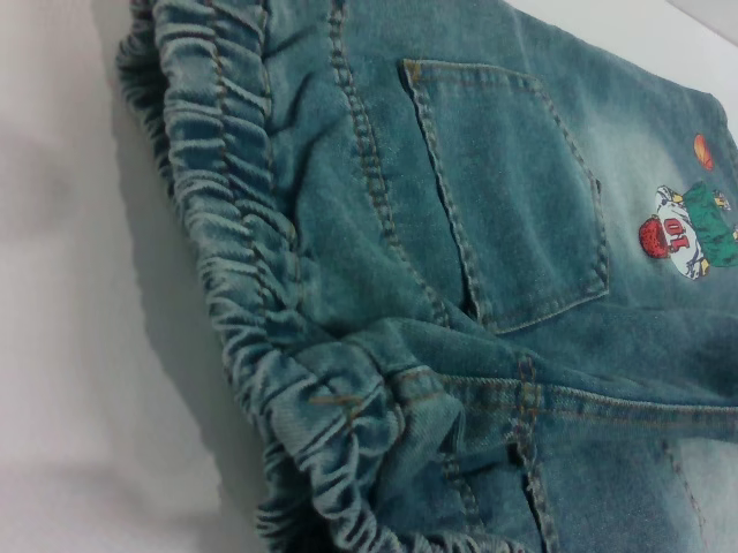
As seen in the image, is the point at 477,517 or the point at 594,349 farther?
the point at 594,349

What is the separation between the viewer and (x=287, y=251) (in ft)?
0.790

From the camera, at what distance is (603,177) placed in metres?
0.439

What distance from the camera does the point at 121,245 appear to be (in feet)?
0.734

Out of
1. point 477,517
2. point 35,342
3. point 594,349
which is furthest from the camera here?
point 594,349

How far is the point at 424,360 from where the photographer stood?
24.8 cm

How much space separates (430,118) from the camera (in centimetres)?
33.1

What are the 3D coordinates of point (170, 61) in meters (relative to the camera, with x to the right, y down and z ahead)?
(-0.061, -0.071, 0.229)

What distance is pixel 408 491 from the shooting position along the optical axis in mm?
250

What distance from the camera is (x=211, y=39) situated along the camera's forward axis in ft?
0.794

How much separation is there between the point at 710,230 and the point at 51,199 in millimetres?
473

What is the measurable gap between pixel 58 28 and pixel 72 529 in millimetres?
156

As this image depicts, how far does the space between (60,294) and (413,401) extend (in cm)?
11.3

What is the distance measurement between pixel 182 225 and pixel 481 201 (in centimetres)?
16.4

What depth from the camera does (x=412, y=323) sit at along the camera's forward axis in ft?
0.847

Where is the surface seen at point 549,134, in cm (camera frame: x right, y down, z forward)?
(10.9, -8.3, 40.5)

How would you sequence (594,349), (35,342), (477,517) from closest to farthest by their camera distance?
(35,342)
(477,517)
(594,349)

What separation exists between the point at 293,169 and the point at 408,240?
0.064m

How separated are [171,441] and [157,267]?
0.182ft

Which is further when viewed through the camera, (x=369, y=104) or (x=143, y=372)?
(x=369, y=104)

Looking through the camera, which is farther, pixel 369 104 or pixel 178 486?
pixel 369 104

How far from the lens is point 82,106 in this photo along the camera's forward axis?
229 millimetres

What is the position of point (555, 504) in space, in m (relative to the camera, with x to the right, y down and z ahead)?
(0.084, 0.096, 0.303)
